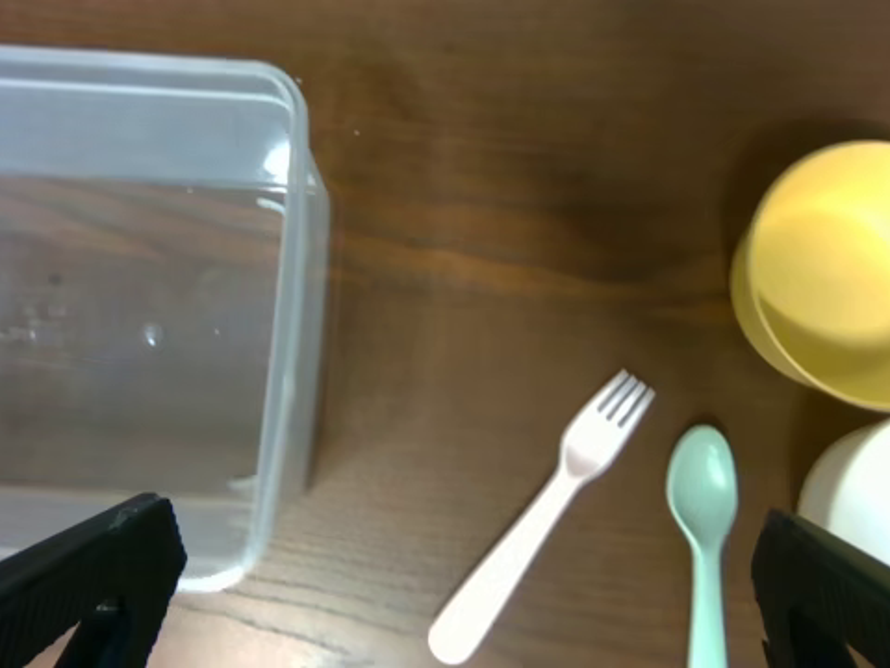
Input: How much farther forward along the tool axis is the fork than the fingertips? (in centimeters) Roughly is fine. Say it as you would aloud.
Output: eighteen centimetres
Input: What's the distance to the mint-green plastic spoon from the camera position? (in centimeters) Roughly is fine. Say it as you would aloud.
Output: twenty-nine centimetres
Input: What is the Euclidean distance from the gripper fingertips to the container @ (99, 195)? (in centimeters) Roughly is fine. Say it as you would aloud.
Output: thirty-one centimetres
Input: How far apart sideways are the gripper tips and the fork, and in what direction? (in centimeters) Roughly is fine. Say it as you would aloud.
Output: right: seven centimetres
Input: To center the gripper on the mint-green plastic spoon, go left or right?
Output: right
